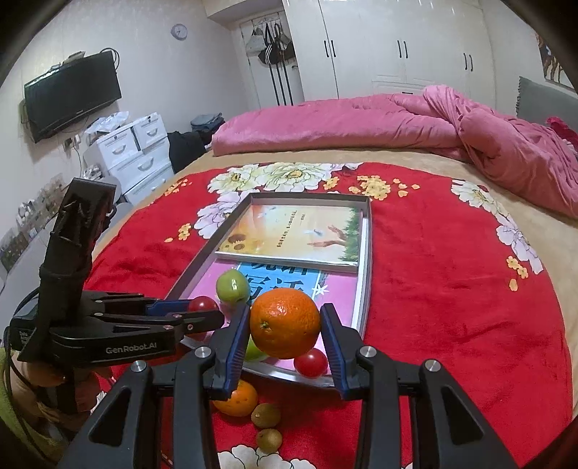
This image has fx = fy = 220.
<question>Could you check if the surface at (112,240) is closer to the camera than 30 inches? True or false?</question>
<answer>True.</answer>
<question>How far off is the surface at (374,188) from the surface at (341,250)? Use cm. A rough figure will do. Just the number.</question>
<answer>19</answer>
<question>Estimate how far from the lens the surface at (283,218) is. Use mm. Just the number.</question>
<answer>370</answer>
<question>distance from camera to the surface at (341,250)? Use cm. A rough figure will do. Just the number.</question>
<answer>28</answer>
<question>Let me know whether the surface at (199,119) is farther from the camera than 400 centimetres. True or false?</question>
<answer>False.</answer>
